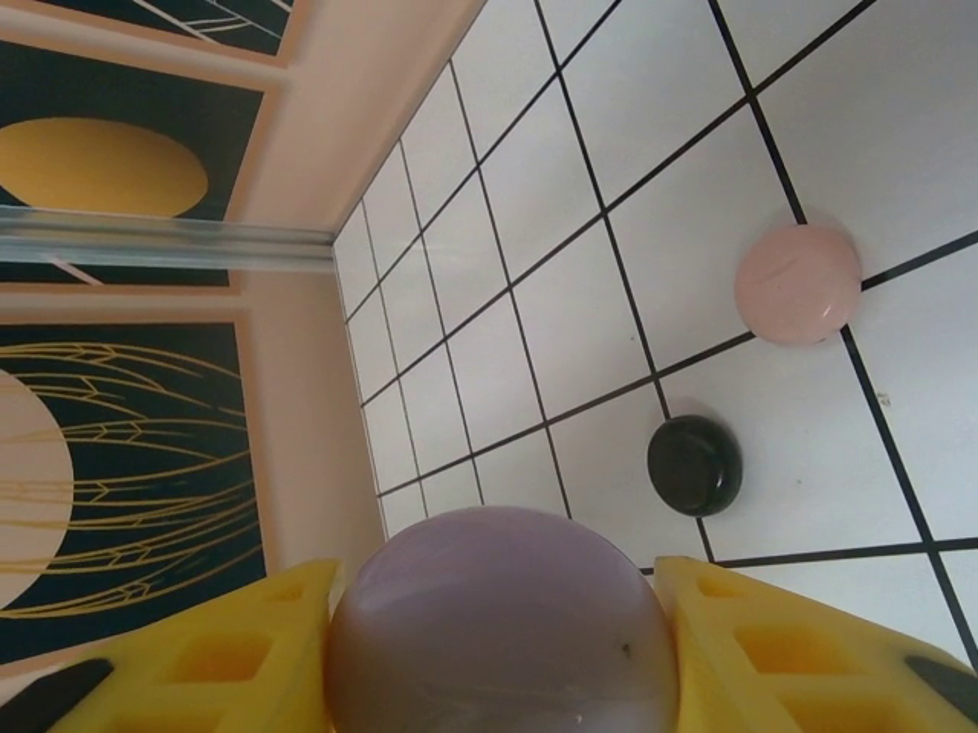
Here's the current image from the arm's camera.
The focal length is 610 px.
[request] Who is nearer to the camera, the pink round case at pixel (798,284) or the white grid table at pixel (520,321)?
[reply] pink round case
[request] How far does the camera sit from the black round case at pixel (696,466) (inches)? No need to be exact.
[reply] 11
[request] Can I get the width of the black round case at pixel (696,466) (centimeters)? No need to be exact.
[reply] 5
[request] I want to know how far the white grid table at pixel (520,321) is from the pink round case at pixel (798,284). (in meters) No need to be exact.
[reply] 0.21
